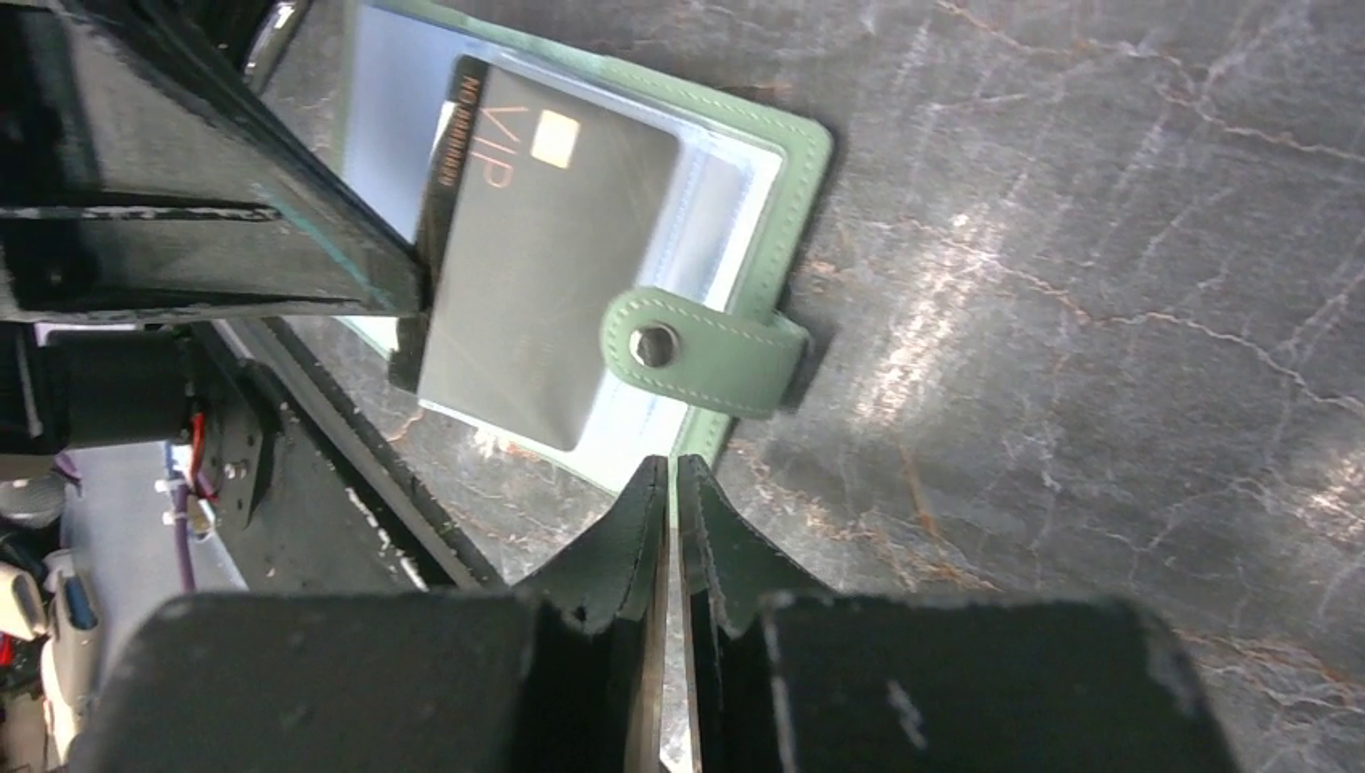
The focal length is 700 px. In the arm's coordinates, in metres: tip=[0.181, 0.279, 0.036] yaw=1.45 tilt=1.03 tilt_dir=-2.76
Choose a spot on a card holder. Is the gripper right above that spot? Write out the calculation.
Card holder: pixel (699, 347)
Going straight down, the gripper lands at: (744, 456)
Offset right in the image ≈ 0.010 m (as if seen from straight overhead; perspective puts the point's pixel left of the landing spot)
Offset up in the image ≈ 0.025 m
Image right, in the arm's axes = (cos(yaw), sin(yaw)) = (cos(1.45), sin(1.45)) = (0.121, 0.993)
Image up, in the arm's axes = (-sin(yaw), cos(yaw)) = (-0.993, 0.121)
Move = offset right * image right + offset up * image up = 0.010 * (0.121, 0.993) + 0.025 * (-0.993, 0.121) = (-0.024, 0.013) m
New position = tip + move = (0.181, 0.279) + (-0.024, 0.013) = (0.157, 0.292) m
Length of the move = sqrt((-0.024)^2 + 0.013^2) = 0.027 m
Lined up (within 0.02 m)? 0.027 >= 0.02, so no
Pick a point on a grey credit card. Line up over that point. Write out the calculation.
Grey credit card: pixel (552, 168)
Going straight down, the gripper lands at: (744, 456)
Offset right in the image ≈ -0.030 m
Offset up in the image ≈ 0.068 m
Image right, in the arm's axes = (cos(yaw), sin(yaw)) = (cos(1.45), sin(1.45)) = (0.121, 0.993)
Image up, in the arm's axes = (-sin(yaw), cos(yaw)) = (-0.993, 0.121)
Move = offset right * image right + offset up * image up = -0.030 * (0.121, 0.993) + 0.068 * (-0.993, 0.121) = (-0.071, -0.022) m
New position = tip + move = (0.181, 0.279) + (-0.071, -0.022) = (0.110, 0.257) m
Length of the move = sqrt((-0.071)^2 + (-0.022)^2) = 0.074 m
Lined up before the move (within 0.02 m)? 0.074 >= 0.02, so no
